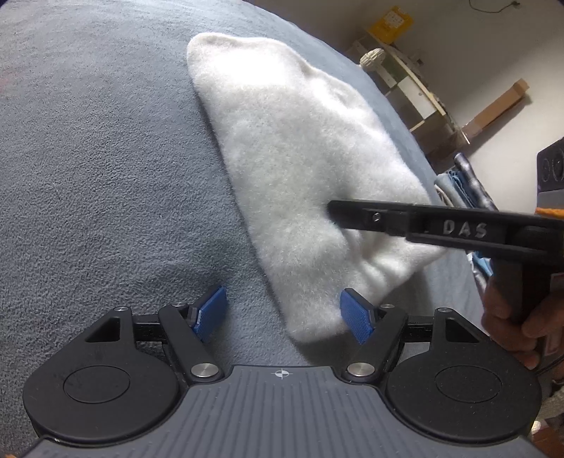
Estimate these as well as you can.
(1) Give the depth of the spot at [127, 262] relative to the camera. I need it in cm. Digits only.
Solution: 11.7
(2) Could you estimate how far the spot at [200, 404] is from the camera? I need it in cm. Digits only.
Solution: 4.8
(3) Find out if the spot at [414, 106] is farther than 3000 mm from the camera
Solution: nope
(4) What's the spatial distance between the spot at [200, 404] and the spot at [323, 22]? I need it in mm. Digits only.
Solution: 1722
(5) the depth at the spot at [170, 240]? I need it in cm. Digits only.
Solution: 13.9
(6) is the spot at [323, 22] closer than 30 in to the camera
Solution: nope
